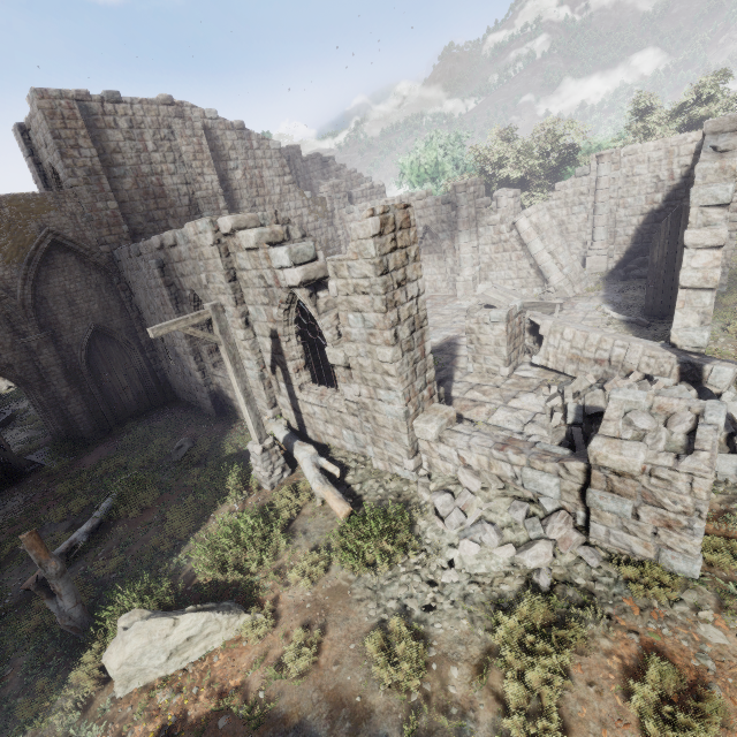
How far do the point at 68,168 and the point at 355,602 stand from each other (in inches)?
741

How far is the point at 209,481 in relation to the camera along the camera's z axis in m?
9.94

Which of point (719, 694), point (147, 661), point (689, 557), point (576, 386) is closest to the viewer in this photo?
point (719, 694)

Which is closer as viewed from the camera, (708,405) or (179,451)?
(708,405)

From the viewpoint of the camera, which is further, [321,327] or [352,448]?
[352,448]

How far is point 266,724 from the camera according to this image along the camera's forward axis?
15.5ft

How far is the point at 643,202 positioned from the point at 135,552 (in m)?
25.3

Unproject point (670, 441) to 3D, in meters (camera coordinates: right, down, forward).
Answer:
(4.21, 1.02, 5.13)

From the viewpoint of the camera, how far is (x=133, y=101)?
1625 cm

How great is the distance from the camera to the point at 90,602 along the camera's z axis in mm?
7363

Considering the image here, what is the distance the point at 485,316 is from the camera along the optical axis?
1101cm

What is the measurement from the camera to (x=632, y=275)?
18.1 meters

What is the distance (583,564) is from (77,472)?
1598 cm

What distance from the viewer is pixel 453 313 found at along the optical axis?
18.7 metres

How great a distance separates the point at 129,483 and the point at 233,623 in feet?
21.7

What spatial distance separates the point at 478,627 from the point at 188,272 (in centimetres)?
1220

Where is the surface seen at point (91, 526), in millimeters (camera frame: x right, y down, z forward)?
(-7146, 4085, 9508)

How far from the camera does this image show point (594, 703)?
4168mm

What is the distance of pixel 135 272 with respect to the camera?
599 inches

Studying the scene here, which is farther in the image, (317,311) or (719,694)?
(317,311)

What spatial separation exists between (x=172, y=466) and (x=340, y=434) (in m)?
6.15

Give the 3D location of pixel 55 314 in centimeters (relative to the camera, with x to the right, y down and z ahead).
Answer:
(-1277, -219, 1505)

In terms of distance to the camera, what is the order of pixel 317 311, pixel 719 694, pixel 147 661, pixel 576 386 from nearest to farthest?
pixel 719 694 < pixel 147 661 < pixel 317 311 < pixel 576 386
